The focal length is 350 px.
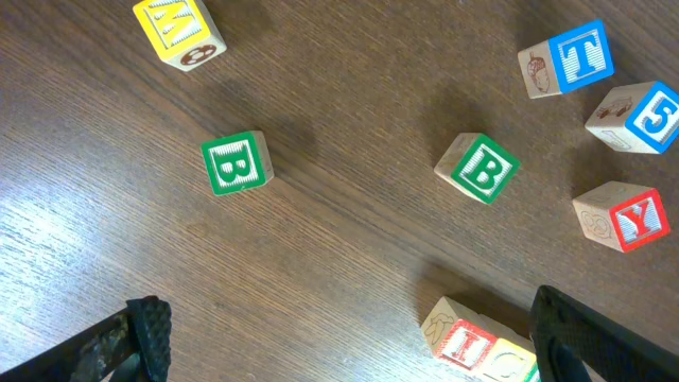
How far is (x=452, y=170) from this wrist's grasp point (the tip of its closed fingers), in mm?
127

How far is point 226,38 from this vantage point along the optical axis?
0.205 meters

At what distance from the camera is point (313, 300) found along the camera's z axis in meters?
0.234

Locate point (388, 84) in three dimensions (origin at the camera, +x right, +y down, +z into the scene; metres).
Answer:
(0.030, -0.066, 0.212)

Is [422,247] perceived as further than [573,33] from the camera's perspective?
Yes

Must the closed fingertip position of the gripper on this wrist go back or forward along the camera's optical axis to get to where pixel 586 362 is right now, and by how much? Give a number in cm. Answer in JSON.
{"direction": "back", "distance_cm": 2.8}

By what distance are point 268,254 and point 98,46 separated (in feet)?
0.534

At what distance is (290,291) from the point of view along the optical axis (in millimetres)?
232

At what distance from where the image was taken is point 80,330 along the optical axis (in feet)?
0.763

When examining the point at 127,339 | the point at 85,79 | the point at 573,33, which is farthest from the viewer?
the point at 85,79

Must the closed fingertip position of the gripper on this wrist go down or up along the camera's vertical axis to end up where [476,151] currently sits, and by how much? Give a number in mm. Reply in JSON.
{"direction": "up", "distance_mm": 56}

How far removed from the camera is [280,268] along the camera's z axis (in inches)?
9.03

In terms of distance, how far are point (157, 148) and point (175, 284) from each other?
91 mm

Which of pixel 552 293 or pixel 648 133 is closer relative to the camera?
pixel 552 293

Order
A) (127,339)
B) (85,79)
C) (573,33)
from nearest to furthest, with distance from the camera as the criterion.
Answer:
(127,339), (573,33), (85,79)

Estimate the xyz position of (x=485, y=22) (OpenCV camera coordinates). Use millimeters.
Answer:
(89, -102, 208)

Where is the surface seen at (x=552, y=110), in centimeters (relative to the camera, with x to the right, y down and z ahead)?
(13.5, -5.1, 21.7)

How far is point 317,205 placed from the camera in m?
0.223

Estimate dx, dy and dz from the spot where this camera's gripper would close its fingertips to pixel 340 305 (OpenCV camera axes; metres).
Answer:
(0.001, 0.044, 0.139)

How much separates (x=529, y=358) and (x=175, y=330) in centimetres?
21.3

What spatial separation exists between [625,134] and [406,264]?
0.149 m

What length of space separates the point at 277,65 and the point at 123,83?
94 millimetres

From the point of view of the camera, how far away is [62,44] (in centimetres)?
20.3

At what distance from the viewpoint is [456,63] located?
0.211 m

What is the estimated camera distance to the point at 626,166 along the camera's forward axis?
0.225m

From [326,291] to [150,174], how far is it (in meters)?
0.137
